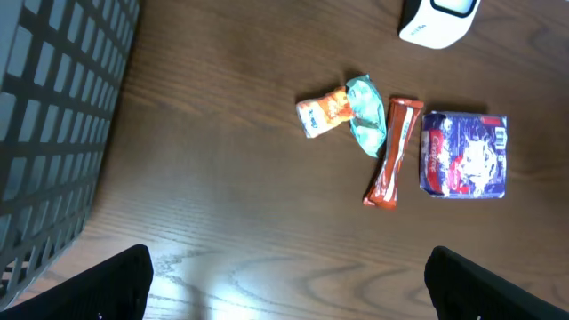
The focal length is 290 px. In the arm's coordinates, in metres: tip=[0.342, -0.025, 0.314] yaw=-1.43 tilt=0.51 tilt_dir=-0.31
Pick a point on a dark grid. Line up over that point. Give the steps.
Dark grid: at (52, 146)
Going straight down, the gripper lands at: (230, 183)
Gap right in the picture ~ -0.138 m
Gap up in the picture ~ 0.042 m
Picture right, in the arm's axes = (cos(yaw), sin(yaw)) = (cos(-1.43), sin(-1.43)) = (0.140, -0.990)
Picture up, in the arm's axes = (-sin(yaw), cos(yaw)) = (0.990, 0.140)
Move = gap right * picture right + gap up * picture up = -0.138 * (0.140, -0.990) + 0.042 * (0.990, 0.140) = (0.022, 0.143) m
Goal = tip + move = (0.342, -0.025) + (0.022, 0.143) = (0.364, 0.118) m
Distance to move = sqrt(0.022**2 + 0.143**2) = 0.145 m
Lined up already (within 0.02 m)? 0.145 >= 0.02, so no
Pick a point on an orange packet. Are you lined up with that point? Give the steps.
Orange packet: at (404, 107)
Going straight down, the gripper lands at: (230, 183)
Gap right in the picture ~ 0.262 m
Gap up in the picture ~ 0.119 m
Picture right, in the arm's axes = (cos(yaw), sin(yaw)) = (cos(-1.43), sin(-1.43)) = (0.140, -0.990)
Picture up, in the arm's axes = (-sin(yaw), cos(yaw)) = (0.990, 0.140)
Move = gap right * picture right + gap up * picture up = 0.262 * (0.140, -0.990) + 0.119 * (0.990, 0.140) = (0.154, -0.243) m
Goal = tip + move = (0.342, -0.025) + (0.154, -0.243) = (0.496, -0.268) m
Distance to move = sqrt(0.154**2 + (-0.243)**2) = 0.288 m
Lined up (within 0.02 m)? 0.288 >= 0.02, so no
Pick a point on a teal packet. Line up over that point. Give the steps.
Teal packet: at (368, 120)
Going straight down, the gripper lands at: (230, 183)
Gap right in the picture ~ 0.190 m
Gap up in the picture ~ 0.092 m
Picture right, in the arm's axes = (cos(yaw), sin(yaw)) = (cos(-1.43), sin(-1.43)) = (0.140, -0.990)
Picture up, in the arm's axes = (-sin(yaw), cos(yaw)) = (0.990, 0.140)
Move = gap right * picture right + gap up * picture up = 0.190 * (0.140, -0.990) + 0.092 * (0.990, 0.140) = (0.118, -0.175) m
Goal = tip + move = (0.342, -0.025) + (0.118, -0.175) = (0.460, -0.200) m
Distance to move = sqrt(0.118**2 + (-0.175)**2) = 0.211 m
Lined up already (within 0.02 m)? 0.211 >= 0.02, so no
